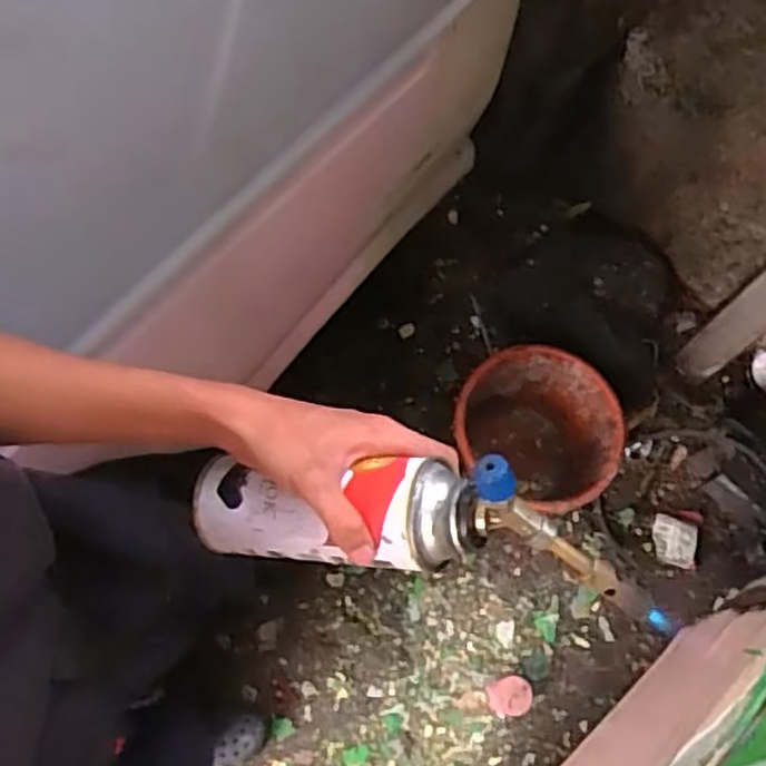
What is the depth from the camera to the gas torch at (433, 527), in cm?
46.6
